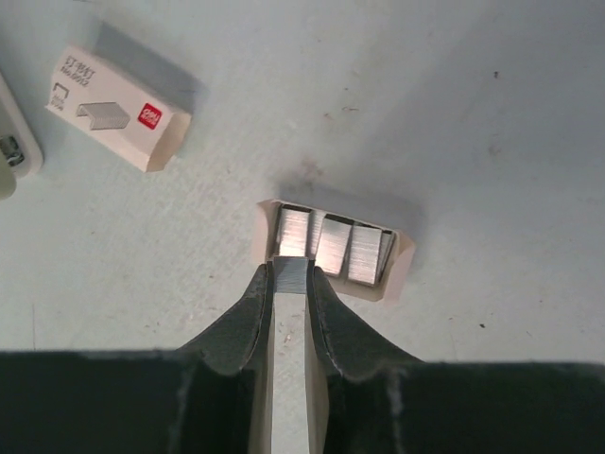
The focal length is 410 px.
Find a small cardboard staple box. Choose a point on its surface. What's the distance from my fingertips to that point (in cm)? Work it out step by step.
Where the fingertips would meet: pixel (291, 273), depth ~ 14.9 cm
Small cardboard staple box: pixel (101, 101), depth ~ 16.5 cm
Forward = object depth - fingertip depth = 16.5 - 14.9 = 1.6 cm
Right of the fingertips ~ -7.7 cm
Down from the fingertips ~ -6.8 cm
Straight-line distance = sqrt(forward**2 + right**2 + down**2) = sqrt(1.6**2 + (-7.7)**2 + (-6.8)**2) = 10.4 cm
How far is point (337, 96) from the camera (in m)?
0.16
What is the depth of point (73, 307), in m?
0.25
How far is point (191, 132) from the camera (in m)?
0.18
